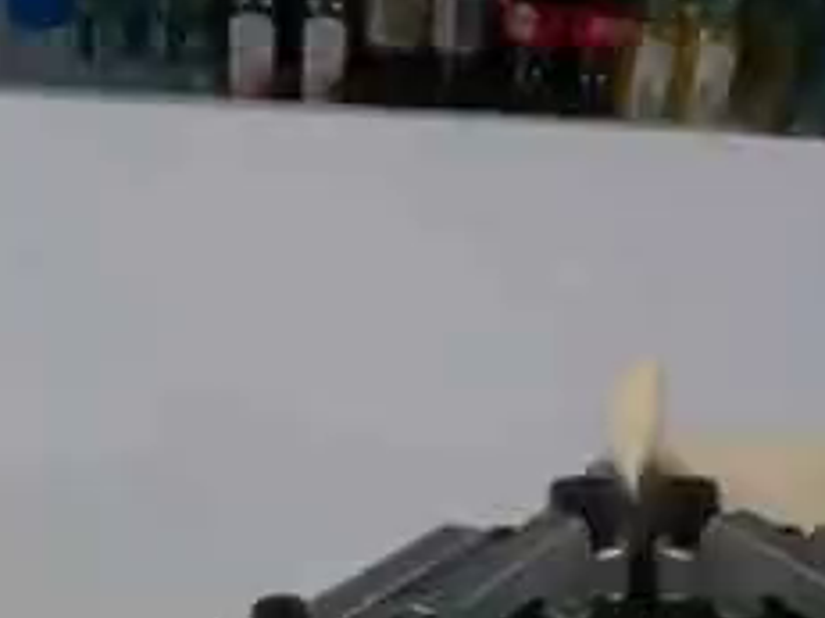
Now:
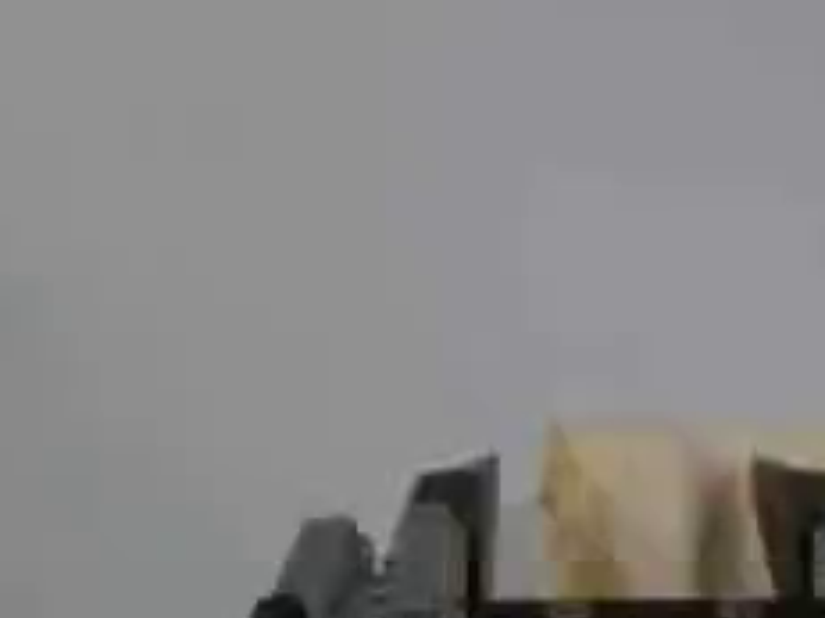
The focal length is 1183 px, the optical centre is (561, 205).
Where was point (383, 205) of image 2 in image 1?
out of view
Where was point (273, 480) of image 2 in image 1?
out of view
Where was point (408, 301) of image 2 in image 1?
out of view
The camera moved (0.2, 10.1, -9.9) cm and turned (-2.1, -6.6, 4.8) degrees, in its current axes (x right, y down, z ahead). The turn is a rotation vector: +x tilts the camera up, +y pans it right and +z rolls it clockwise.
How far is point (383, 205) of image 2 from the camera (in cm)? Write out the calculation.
Same point in image 1: out of view, so can't triangulate
Depth ≈ 36.1 cm
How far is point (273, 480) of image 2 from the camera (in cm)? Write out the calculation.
Same point in image 1: out of view, so can't triangulate
Depth ≈ 27.0 cm
